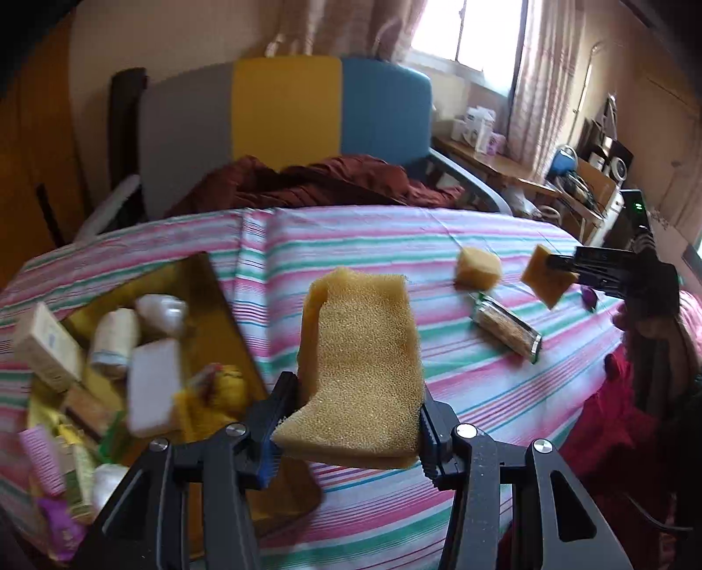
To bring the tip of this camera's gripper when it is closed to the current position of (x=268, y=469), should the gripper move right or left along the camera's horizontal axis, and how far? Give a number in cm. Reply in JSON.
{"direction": "left", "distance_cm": 2.4}

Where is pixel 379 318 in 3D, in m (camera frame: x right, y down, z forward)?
(0.011, 0.004, 0.098)

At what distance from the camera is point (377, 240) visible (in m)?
0.407

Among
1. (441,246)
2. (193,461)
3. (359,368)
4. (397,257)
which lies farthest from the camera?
(441,246)

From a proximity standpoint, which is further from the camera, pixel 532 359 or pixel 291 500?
pixel 532 359

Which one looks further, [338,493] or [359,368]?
[338,493]

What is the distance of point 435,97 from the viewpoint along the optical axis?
1.004m

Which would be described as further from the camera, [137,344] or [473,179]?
[473,179]

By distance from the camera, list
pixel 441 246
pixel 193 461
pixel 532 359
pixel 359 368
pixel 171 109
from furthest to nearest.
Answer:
pixel 171 109
pixel 441 246
pixel 532 359
pixel 359 368
pixel 193 461

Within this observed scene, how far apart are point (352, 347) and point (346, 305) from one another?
1.6 centimetres

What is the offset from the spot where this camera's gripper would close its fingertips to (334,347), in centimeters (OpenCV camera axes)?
(-0.5, -2.1, -4.0)

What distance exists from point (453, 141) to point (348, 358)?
1.450m

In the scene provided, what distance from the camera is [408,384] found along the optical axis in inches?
3.61

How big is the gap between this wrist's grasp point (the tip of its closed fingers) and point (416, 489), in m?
0.131

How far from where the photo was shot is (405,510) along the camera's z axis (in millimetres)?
162

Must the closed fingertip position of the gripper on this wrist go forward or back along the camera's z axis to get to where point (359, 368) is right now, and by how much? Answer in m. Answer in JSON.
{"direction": "back", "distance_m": 0.043}

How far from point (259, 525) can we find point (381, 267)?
327mm

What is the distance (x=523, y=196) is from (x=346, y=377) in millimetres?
1275

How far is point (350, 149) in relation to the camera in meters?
0.848

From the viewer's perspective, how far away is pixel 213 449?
0.202ft

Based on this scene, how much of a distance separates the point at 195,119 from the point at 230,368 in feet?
3.037

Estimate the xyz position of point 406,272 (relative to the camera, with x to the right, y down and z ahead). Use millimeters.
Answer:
(77, -47, 362)

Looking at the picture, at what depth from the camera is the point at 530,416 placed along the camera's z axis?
0.223 m

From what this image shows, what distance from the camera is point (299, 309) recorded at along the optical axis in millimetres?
292

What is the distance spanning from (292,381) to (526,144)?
1704mm

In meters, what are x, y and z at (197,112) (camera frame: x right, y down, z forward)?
(-0.513, -0.659, 0.623)

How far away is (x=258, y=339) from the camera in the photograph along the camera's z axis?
268 millimetres
